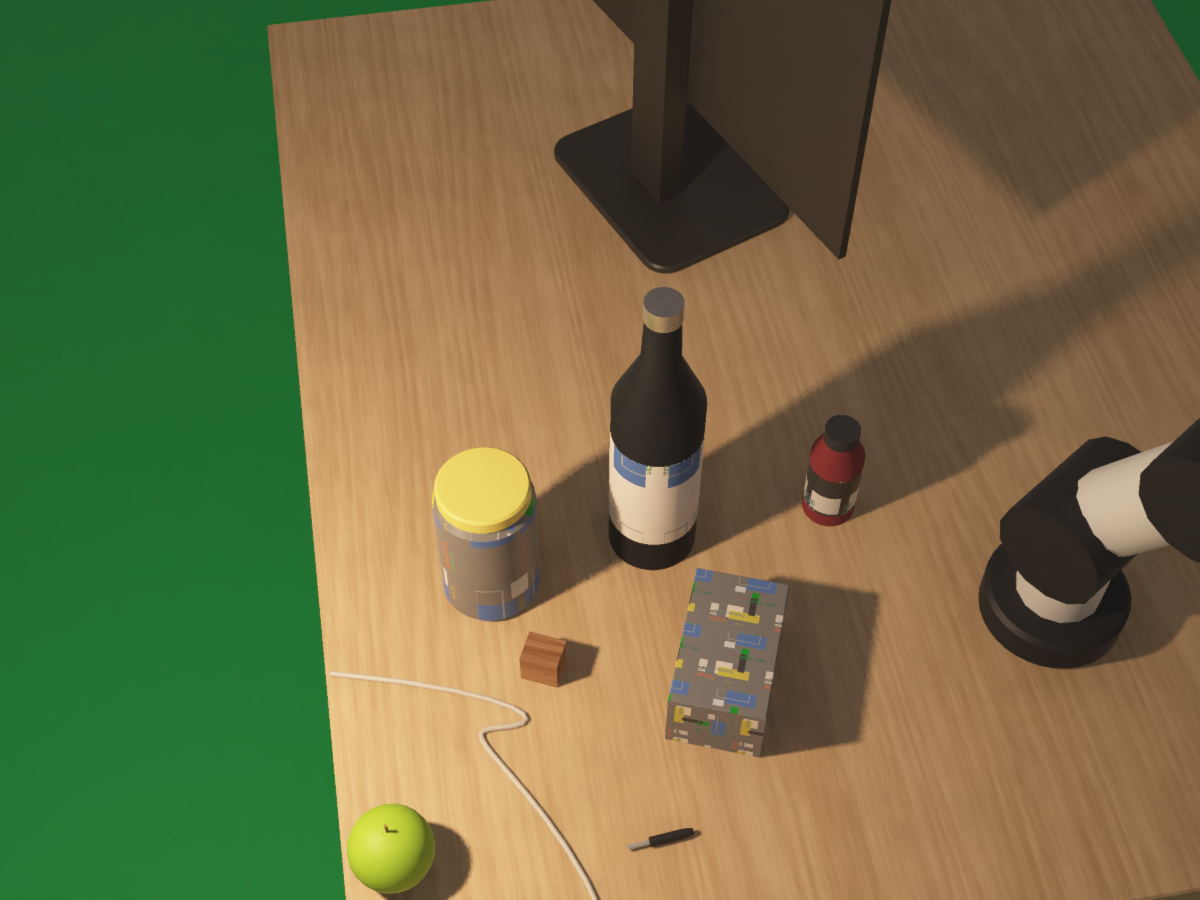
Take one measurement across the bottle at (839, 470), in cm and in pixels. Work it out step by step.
True span ≈ 4.5 cm
Opposite edges: (808, 465), (861, 475)
Span in pixels = √((861 - 808)² + (475 - 465)²) = 54 px
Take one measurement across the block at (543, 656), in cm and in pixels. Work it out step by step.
True span ≈ 4.0 cm
Opposite edges: (537, 682), (549, 636)
Span in pixels = √((549 - 537)² + (682 - 636)²) = 48 px
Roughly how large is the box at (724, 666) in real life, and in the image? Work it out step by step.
True span ≈ 13.9 cm
Opposite edges: (710, 747), (741, 576)
Span in pixels = √((741 - 710)² + (747 - 576)²) = 174 px
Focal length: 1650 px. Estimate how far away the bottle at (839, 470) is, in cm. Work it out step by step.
Depth = focal length × true span / span in pixels = 1650 × 4.5 / 54 = 137.5 cm
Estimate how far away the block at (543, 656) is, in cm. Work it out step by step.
Depth = focal length × true span / span in pixels = 1650 × 4.0 / 48 = 137.5 cm
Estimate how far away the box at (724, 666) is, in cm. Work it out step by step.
Depth = focal length × true span / span in pixels = 1650 × 13.9 / 174 = 131.8 cm
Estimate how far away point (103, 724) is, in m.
2.316
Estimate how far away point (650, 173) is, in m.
1.659
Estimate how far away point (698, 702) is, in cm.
126.8
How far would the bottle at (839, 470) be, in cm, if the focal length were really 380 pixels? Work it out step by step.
Depth = focal length × true span / span in pixels = 380 × 4.5 / 54 = 31.7 cm
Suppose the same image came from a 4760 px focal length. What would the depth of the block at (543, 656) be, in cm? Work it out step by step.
Depth = focal length × true span / span in pixels = 4760 × 4.0 / 48 = 396.7 cm
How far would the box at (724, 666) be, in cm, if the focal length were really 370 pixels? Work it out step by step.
Depth = focal length × true span / span in pixels = 370 × 13.9 / 174 = 29.6 cm
